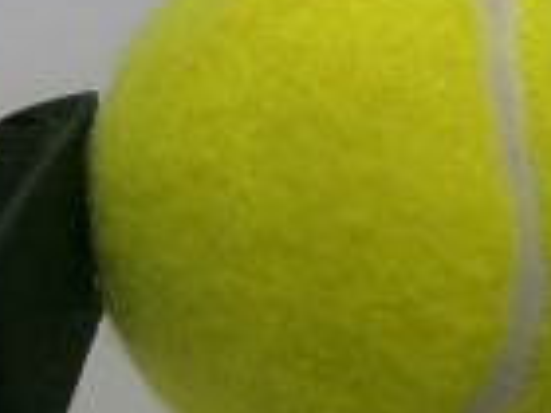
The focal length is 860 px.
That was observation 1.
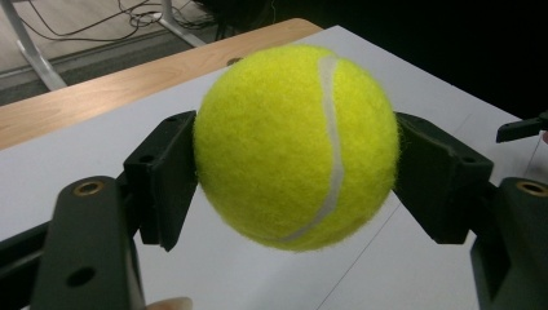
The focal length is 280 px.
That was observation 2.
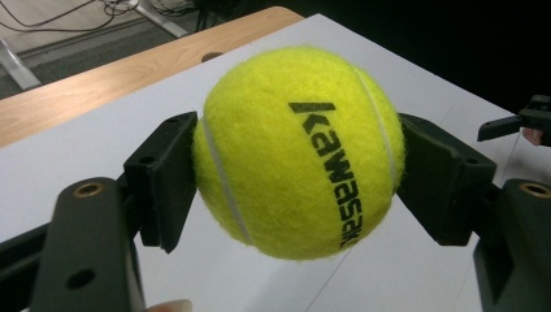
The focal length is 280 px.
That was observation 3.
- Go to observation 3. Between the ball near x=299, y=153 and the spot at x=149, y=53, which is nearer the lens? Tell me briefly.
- The ball near x=299, y=153 is the nearer one.
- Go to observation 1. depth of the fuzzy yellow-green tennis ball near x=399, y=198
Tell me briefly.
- I'd estimate 7cm.
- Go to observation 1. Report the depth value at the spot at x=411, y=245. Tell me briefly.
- I'd say 7cm.
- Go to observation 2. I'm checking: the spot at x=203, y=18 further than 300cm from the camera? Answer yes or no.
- No
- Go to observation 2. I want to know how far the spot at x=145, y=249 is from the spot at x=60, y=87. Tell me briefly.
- Roughly 144cm in a straight line.
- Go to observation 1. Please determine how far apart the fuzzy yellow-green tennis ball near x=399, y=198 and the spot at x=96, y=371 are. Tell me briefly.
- The distance is about 14cm.
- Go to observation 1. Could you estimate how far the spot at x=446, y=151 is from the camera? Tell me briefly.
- 7cm, roughly.
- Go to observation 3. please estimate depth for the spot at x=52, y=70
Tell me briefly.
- 137cm from the camera.
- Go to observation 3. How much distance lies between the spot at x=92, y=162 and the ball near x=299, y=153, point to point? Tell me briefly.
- Looks like 28cm.
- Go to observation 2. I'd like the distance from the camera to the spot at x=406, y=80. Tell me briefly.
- Somewhere near 48cm.
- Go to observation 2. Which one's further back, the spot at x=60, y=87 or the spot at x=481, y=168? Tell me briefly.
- The spot at x=60, y=87 lies farther out.
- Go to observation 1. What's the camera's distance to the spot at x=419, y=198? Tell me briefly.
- Close to 7cm.
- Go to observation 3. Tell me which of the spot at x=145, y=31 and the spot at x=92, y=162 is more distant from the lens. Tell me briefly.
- The spot at x=145, y=31 is deeper.
